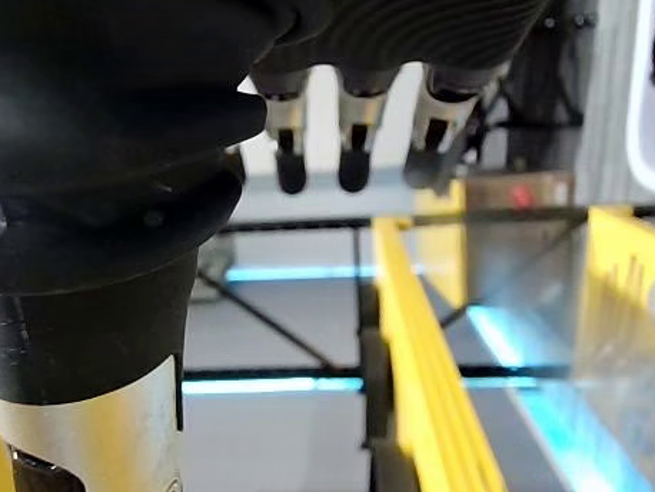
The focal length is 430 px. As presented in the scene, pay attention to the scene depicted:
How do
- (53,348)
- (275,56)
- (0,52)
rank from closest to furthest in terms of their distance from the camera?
1. (0,52)
2. (53,348)
3. (275,56)

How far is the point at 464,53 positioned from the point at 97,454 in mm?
98

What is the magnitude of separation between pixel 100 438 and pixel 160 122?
52 mm

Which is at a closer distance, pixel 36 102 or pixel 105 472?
pixel 36 102

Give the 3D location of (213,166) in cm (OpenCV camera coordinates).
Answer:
(-1.7, -1.2, 6.4)

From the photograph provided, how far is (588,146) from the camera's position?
1.330 m

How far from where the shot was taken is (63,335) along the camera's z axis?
0.058 metres

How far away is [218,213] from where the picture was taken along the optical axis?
0.212ft

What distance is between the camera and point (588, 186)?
4.446 ft

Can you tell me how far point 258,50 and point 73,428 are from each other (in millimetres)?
63

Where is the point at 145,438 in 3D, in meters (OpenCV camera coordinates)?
(-0.031, 0.033, 0.073)

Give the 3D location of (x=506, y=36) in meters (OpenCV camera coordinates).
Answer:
(0.033, -0.039, 0.083)

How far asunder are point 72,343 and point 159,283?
0.014 meters

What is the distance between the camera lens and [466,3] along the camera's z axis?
2.82 inches

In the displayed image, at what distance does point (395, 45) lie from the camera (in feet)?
0.271

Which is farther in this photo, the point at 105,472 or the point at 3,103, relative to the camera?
the point at 105,472

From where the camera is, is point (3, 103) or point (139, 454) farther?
point (139, 454)

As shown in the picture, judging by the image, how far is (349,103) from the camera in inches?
5.04

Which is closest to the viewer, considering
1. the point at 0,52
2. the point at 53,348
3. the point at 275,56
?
the point at 0,52

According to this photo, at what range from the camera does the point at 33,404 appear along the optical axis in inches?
2.45

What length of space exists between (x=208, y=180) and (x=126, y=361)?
30 millimetres

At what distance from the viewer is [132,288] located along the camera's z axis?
59 mm
